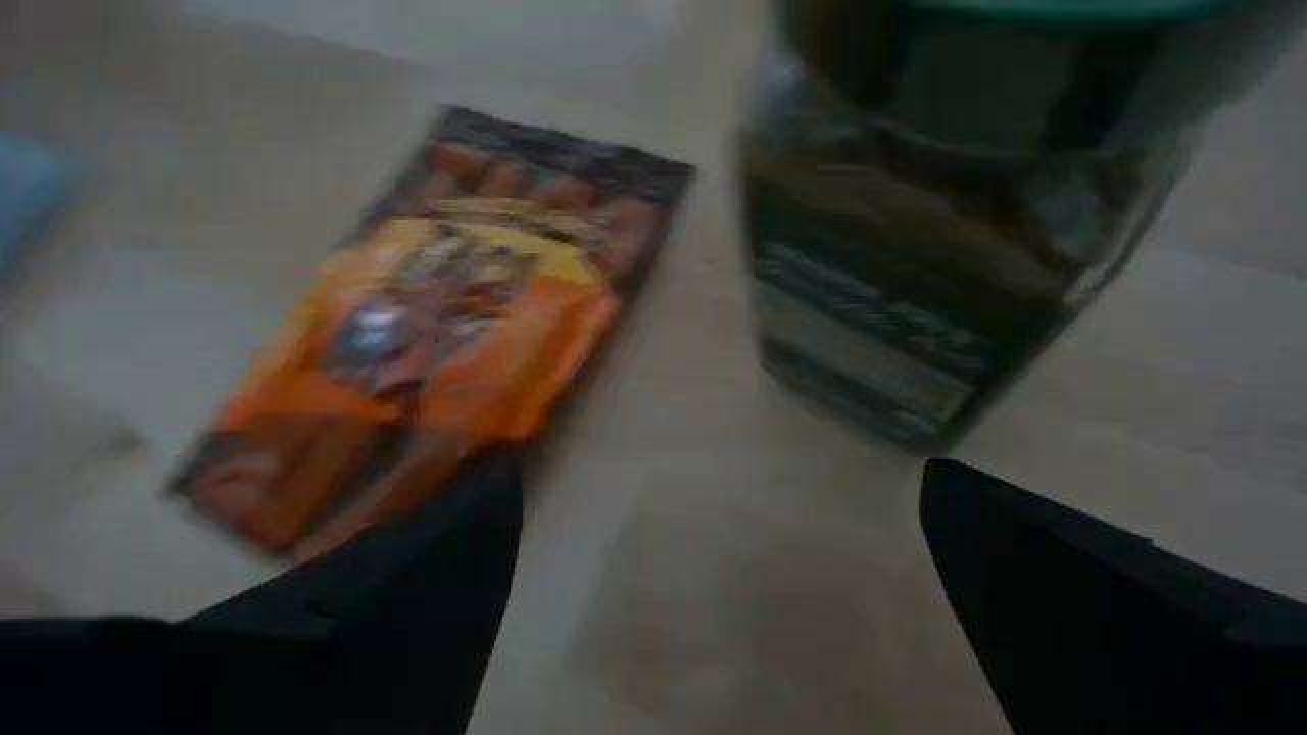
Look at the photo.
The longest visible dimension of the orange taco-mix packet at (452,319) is 12 centimetres.
